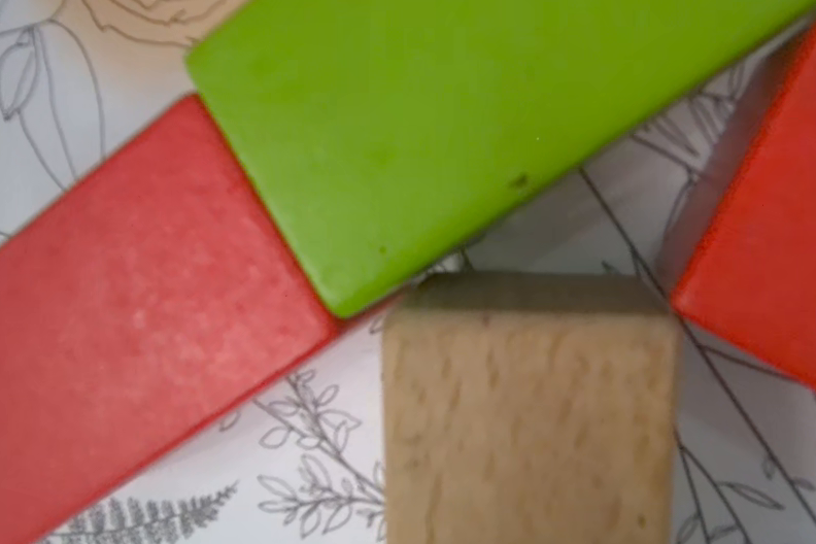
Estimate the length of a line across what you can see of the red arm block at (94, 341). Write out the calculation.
True size ≈ 2.8 cm
Opposite edges: (20, 234), (168, 449)
Size in pixels = √((168 - 20)² + (449 - 234)²) = 261 px
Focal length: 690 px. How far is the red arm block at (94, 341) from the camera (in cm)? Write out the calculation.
Distance from the camera = focal length · true size / size in pixels = 690 · 2.8 / 261 = 7.4 cm
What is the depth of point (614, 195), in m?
0.096
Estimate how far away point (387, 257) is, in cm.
7.1
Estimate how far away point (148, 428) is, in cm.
8.0
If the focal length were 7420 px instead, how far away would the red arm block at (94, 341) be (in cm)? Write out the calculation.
Distance from the camera = focal length · true size / size in pixels = 7420 · 2.8 / 261 = 79.6 cm
